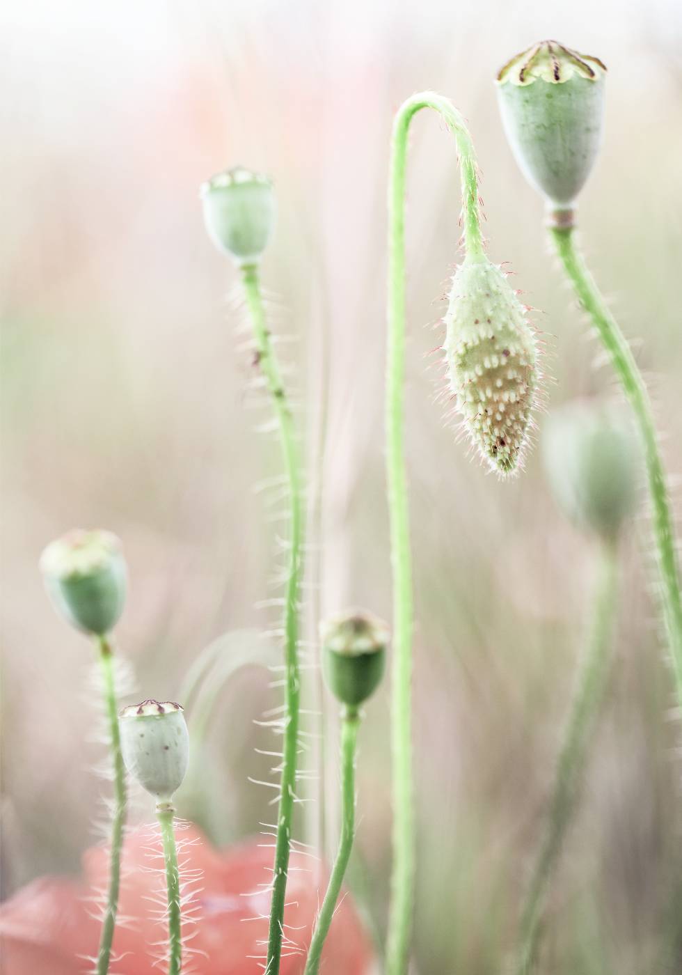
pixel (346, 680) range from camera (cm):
16.8
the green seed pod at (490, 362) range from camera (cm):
17.4
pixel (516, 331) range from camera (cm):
17.5
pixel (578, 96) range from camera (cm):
17.2
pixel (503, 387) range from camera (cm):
17.4
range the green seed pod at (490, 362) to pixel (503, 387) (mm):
3
